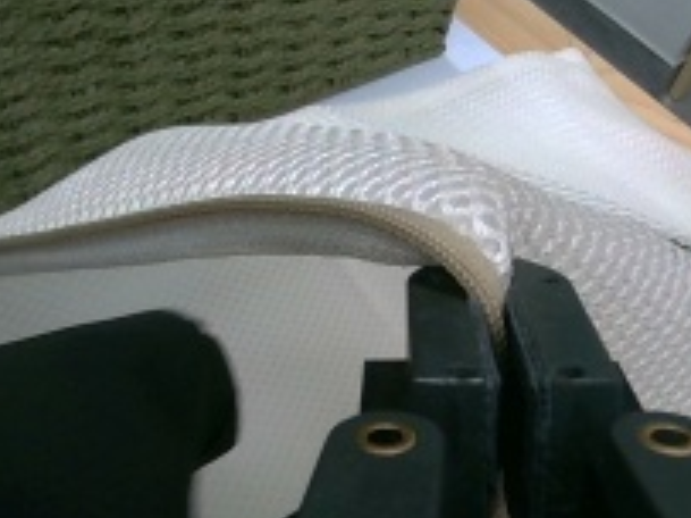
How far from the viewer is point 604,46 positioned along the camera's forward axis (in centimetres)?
149.1

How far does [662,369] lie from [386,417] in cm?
12.0

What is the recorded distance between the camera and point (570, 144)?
15.06 inches

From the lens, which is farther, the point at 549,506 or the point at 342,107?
the point at 342,107

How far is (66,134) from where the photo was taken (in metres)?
0.298

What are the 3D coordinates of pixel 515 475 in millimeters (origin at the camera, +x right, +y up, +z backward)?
(19, -24, -82)

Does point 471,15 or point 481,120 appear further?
point 471,15

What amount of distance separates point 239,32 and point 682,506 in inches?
11.55

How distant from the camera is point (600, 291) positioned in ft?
0.526

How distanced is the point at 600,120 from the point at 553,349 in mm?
345

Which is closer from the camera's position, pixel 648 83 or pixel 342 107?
pixel 342 107

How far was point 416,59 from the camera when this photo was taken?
41.2 centimetres

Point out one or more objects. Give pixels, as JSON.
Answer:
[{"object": "mesh bag", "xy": [651, 206]}]

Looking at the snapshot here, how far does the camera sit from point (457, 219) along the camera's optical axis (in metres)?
0.112

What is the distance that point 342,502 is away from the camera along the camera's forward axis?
62 mm

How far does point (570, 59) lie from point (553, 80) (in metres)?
0.031

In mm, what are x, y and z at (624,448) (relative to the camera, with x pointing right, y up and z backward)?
(26, -18, -67)

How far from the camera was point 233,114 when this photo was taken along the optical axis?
352mm
